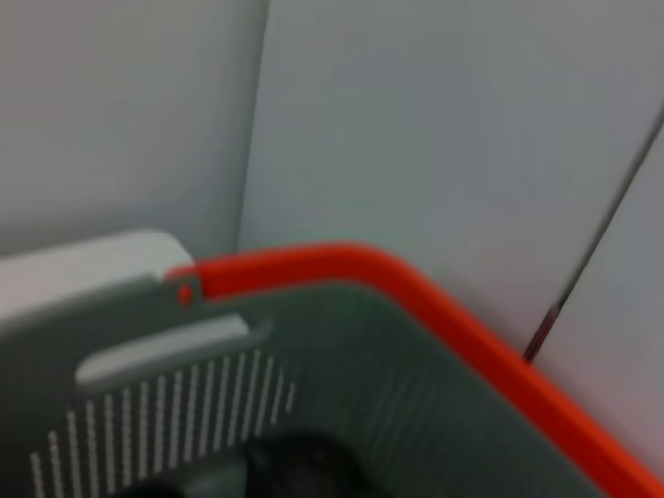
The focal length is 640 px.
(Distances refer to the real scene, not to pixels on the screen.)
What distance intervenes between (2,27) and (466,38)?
1.192ft

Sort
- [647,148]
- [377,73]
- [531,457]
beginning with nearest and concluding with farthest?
1. [647,148]
2. [531,457]
3. [377,73]

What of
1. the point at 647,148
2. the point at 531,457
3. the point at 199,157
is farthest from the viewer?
the point at 199,157

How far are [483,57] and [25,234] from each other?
48.1 centimetres

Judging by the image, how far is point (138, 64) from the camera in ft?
1.922

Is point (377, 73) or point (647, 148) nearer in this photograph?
point (647, 148)

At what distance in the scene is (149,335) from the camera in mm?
350

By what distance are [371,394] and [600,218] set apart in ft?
0.649

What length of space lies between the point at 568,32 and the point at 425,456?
261 mm

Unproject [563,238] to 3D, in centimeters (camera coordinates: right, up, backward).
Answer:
(12.0, 0.5, -33.2)

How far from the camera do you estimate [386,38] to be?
0.441m

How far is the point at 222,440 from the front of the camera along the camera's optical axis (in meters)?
0.445

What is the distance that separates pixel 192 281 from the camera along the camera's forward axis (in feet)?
1.144

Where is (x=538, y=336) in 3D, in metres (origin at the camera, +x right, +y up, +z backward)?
(0.115, -0.049, -0.357)

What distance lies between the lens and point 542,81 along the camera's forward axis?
1.082 ft

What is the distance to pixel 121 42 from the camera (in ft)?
1.856

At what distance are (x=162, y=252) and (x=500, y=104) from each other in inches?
16.13

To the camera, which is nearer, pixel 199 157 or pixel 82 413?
pixel 82 413

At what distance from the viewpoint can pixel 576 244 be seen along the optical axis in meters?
0.326

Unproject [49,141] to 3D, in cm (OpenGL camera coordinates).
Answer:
(-25.5, 9.7, -58.8)

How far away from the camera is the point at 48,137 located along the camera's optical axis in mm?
586

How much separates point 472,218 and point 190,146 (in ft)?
1.240
